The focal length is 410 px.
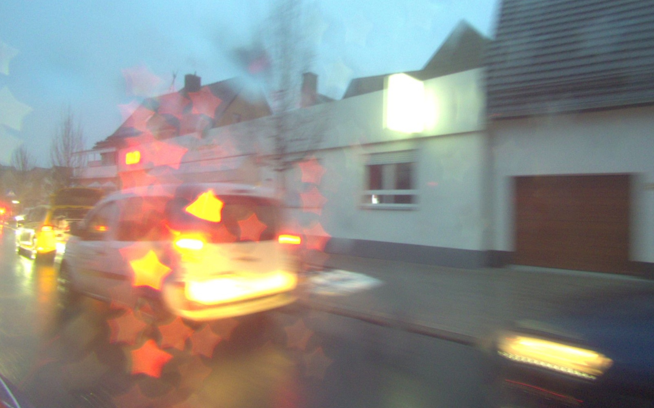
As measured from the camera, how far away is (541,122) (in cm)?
906

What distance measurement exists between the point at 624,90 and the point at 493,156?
2787mm

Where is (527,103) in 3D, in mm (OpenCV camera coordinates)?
(4495, -2206, 8981)

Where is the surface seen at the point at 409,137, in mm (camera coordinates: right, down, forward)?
(2210, -1737, 10861)

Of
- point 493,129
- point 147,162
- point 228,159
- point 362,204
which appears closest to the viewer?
point 493,129

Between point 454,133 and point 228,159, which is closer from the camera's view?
point 454,133

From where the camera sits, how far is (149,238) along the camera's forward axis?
4637 mm

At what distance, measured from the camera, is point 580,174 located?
883 centimetres

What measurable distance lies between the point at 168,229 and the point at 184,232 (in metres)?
0.67

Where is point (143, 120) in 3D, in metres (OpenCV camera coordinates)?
(-15.38, -6.84, 34.23)

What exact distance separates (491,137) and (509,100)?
905mm

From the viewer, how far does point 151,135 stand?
31.0 m

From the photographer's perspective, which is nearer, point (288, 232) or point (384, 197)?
point (288, 232)

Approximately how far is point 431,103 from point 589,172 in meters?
3.87

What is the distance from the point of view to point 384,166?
11.7 m

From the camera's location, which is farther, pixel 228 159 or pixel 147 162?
pixel 147 162

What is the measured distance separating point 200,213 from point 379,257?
7817mm

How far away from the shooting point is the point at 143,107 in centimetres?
4376

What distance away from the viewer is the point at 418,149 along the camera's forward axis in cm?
1077

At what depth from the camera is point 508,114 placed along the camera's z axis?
944 cm

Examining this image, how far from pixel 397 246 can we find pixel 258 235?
6.85m

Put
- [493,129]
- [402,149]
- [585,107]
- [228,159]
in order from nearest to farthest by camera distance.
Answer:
[585,107], [493,129], [402,149], [228,159]

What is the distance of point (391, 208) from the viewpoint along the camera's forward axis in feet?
37.0
